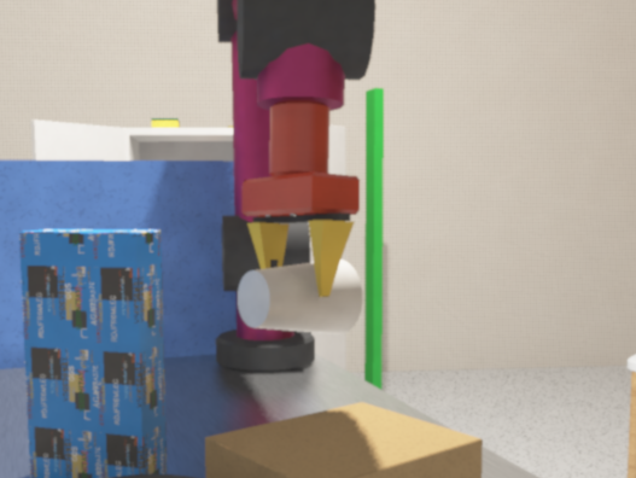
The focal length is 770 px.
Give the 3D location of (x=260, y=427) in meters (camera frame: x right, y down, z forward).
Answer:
(-0.042, 0.136, 0.546)

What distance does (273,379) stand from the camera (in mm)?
876

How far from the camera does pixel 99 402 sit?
53.7 cm

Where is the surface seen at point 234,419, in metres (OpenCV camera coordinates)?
(-0.079, 0.170, 0.717)

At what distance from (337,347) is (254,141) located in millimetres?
1265

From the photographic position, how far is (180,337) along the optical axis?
1033 millimetres

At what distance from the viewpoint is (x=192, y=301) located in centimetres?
103.6

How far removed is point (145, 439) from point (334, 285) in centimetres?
20.0

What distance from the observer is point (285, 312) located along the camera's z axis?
610 millimetres

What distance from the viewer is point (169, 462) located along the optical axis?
1.959 feet

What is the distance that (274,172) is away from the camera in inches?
24.95

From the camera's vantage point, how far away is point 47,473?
552 millimetres

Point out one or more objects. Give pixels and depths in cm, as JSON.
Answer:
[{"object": "box", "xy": [93, 354], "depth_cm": 53.6}, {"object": "cup", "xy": [299, 299], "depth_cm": 61.6}]

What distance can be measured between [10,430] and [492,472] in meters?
0.42
